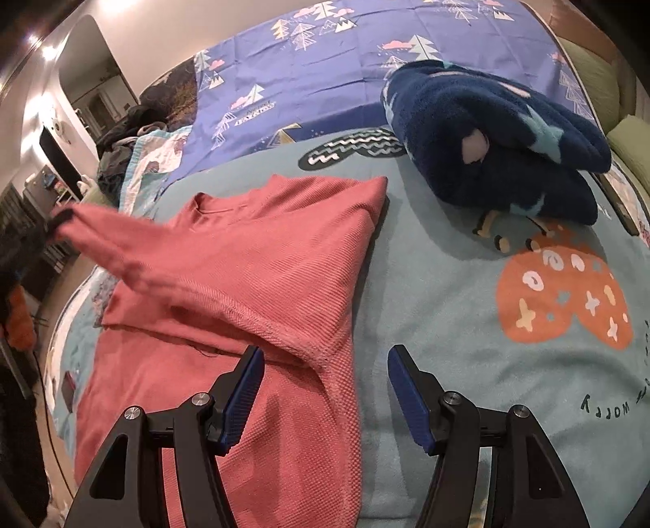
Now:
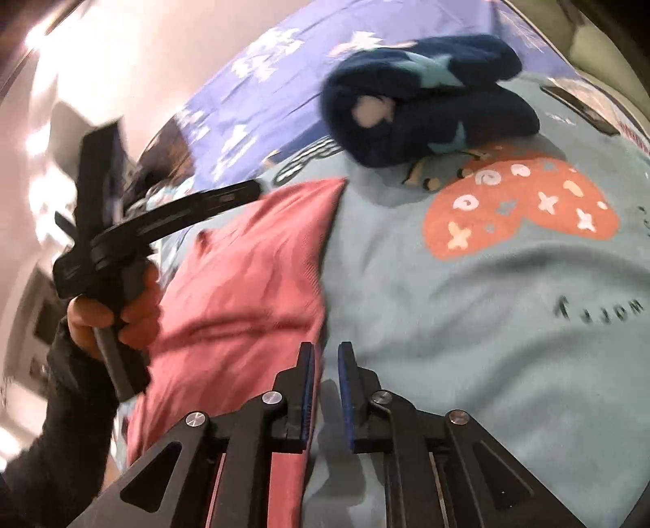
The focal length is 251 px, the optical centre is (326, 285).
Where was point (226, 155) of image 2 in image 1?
[235, 112]
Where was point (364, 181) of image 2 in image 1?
[429, 212]
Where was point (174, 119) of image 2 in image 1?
[191, 60]
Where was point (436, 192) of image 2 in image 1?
[506, 256]
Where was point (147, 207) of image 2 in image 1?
[134, 146]
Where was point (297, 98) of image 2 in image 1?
[333, 78]
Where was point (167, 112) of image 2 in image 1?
[187, 52]
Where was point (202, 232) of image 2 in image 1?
[200, 195]
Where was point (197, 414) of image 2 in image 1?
on the gripper
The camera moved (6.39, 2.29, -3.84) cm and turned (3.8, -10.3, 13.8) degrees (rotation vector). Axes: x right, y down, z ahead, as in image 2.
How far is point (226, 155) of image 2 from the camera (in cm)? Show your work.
Same point in image 1: (235, 112)
Lens distortion: too large to triangulate
Estimated depth ≈ 82.2 cm
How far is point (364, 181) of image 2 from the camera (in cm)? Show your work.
Same point in image 1: (429, 212)
Lens distortion: too large to triangulate
Estimated depth ≈ 21.0 cm
